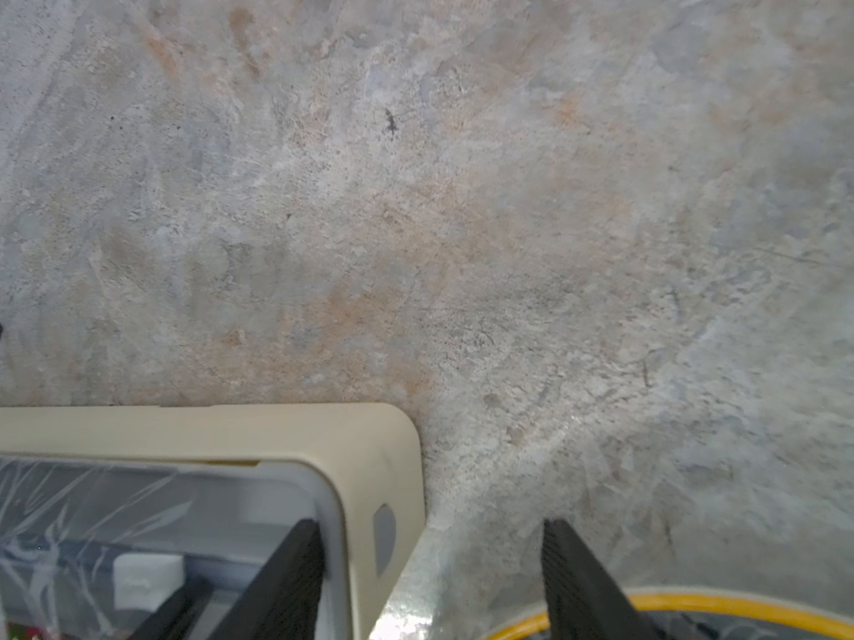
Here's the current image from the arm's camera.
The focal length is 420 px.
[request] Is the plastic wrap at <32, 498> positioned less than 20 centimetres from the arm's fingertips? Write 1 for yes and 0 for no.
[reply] 1
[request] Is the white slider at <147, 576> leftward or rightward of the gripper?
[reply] Left
